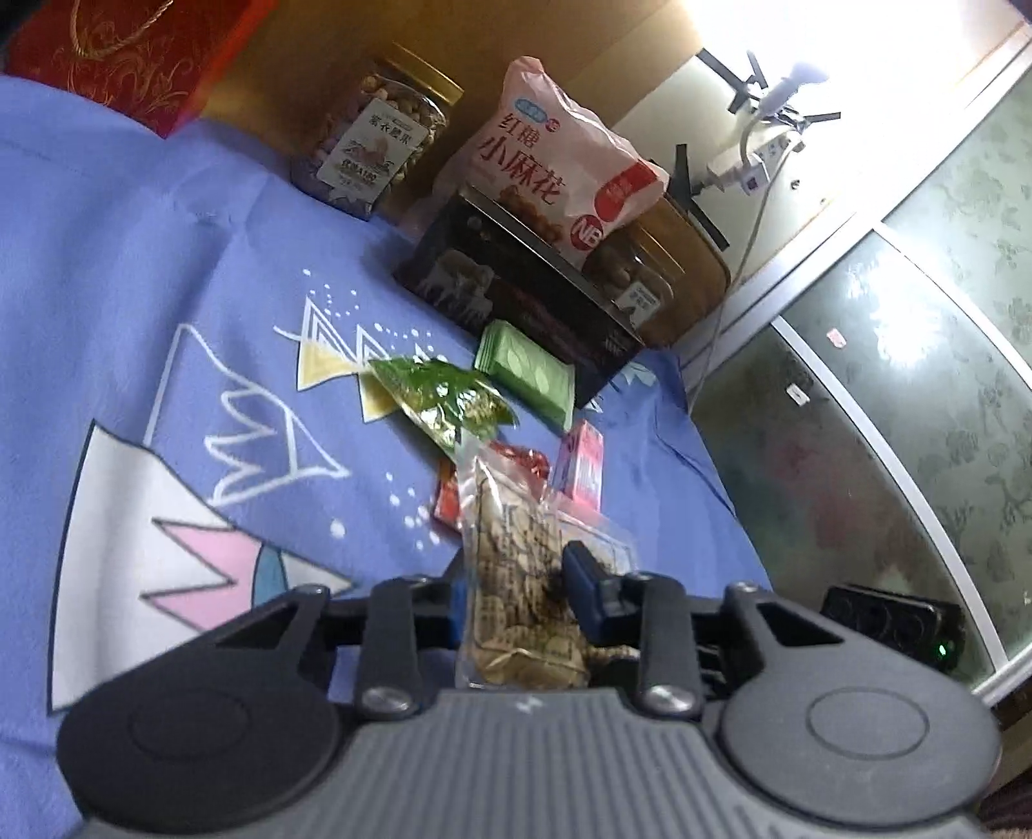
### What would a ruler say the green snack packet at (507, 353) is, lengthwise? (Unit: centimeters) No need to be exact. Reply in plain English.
It measures roughly 9 centimeters.

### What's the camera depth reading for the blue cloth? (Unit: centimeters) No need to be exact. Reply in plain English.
Somewhere near 13 centimeters.

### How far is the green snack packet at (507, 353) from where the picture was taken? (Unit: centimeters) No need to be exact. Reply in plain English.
34 centimeters, roughly.

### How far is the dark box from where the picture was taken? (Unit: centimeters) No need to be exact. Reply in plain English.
About 35 centimeters from the camera.

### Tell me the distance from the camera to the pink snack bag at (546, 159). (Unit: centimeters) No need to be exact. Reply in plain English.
43 centimeters from the camera.

